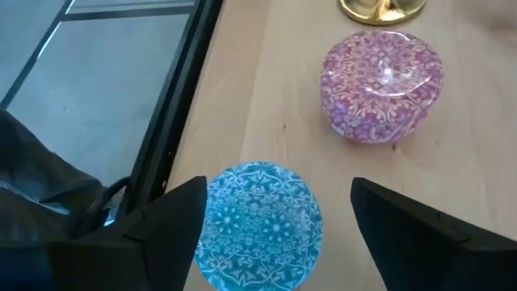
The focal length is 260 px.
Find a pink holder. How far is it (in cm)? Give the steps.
Location: (382, 84)
Endpoints: (381, 31), (381, 142)
Span in the image = 142 - 31 = 111 px
Real span ≈ 6.3 cm
Depth = focal length × real span / span in the image = 260 × 6.3 / 111 = 14.8 cm
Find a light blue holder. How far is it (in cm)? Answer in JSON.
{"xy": [258, 224], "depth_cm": 11.4}
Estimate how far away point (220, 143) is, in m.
0.186
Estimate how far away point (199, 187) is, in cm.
9.5
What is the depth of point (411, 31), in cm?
19.5
